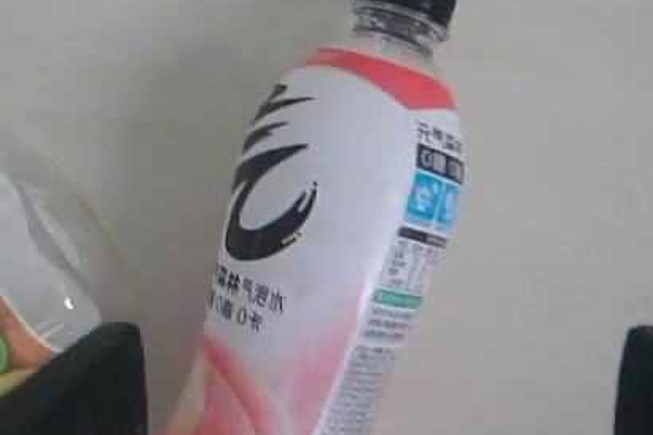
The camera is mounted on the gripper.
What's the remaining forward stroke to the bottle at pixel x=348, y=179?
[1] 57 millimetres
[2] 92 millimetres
[2] 92 millimetres
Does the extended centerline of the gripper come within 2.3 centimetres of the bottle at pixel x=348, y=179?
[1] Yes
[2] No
[1] Yes
